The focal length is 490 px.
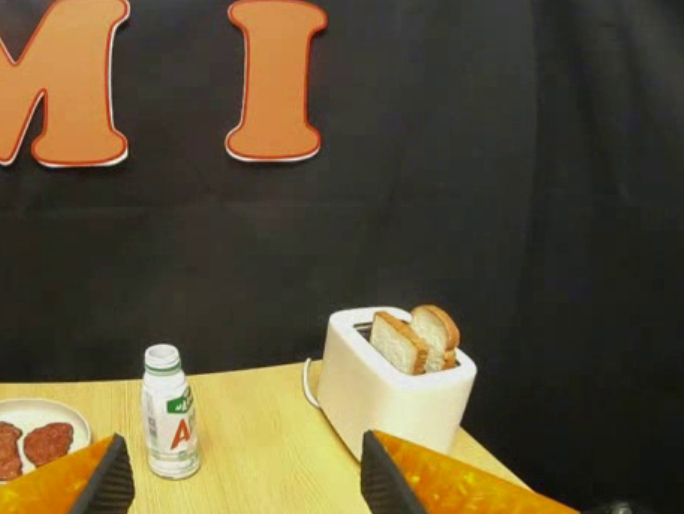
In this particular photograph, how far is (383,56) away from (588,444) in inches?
34.66

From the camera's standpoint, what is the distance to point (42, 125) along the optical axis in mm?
560

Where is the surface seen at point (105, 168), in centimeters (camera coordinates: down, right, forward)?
(-14.3, -33.4, 61.5)

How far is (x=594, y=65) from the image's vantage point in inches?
28.84

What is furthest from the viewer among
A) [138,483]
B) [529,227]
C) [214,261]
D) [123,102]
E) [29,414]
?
[529,227]

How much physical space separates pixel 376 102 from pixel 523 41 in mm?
391

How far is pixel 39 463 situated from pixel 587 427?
89.8 centimetres

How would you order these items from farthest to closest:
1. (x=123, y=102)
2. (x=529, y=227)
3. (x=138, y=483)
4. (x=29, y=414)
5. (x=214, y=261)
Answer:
(x=529, y=227), (x=214, y=261), (x=123, y=102), (x=29, y=414), (x=138, y=483)

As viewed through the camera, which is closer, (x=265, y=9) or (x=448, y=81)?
(x=265, y=9)

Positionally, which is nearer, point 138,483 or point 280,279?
point 138,483

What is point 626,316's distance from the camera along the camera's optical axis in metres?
0.73

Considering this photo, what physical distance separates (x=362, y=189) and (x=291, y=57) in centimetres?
26.6

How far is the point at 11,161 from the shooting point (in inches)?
21.81

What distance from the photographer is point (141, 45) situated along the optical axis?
1.903 feet

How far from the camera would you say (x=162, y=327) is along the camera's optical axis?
72.0cm

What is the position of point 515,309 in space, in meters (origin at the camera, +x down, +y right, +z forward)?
(0.125, 0.368, 0.959)

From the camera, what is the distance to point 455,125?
819mm

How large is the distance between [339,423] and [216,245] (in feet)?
1.16

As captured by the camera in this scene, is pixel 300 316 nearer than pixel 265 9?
No

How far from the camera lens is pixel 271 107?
683 mm

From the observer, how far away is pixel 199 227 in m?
0.70

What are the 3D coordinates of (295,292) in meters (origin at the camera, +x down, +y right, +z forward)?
(0.068, -0.075, 0.791)

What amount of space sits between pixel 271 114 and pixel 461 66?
1.238 ft
